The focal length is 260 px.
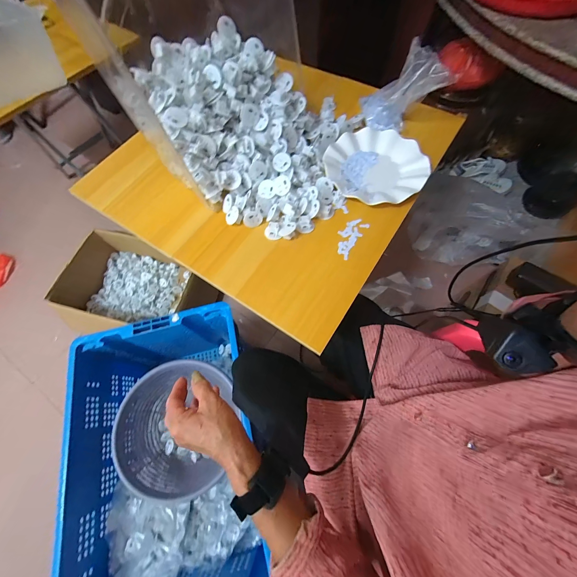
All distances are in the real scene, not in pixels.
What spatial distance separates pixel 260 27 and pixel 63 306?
93.3 cm

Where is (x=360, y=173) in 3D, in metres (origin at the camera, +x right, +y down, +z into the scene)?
(0.139, -0.221, 0.499)

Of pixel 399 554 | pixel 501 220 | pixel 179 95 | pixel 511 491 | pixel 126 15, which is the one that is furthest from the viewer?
pixel 126 15

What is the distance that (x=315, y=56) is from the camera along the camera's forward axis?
1.073 metres

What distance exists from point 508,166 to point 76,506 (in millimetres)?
1791

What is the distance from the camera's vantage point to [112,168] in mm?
533

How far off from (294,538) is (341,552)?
5.9cm

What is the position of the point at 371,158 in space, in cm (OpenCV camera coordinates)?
(16.4, -25.7, 51.2)

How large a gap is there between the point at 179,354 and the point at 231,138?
2.272 feet

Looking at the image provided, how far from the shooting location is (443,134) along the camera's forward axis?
1.779ft

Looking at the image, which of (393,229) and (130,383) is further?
(130,383)

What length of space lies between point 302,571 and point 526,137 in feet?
4.829

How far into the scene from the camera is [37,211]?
127.2cm

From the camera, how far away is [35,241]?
3.924 feet

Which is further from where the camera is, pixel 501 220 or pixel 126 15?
pixel 126 15

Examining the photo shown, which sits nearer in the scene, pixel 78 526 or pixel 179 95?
pixel 179 95

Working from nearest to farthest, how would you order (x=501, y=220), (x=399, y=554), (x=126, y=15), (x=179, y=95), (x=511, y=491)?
(x=511, y=491) < (x=399, y=554) < (x=179, y=95) < (x=501, y=220) < (x=126, y=15)

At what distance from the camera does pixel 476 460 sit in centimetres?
25.4

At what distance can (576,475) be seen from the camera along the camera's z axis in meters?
0.182

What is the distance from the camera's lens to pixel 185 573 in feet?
1.840

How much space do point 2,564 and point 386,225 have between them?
64.32 inches

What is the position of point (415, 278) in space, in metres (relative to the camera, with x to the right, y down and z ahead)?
(0.490, -0.038, 1.000)

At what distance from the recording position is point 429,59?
1.486 ft
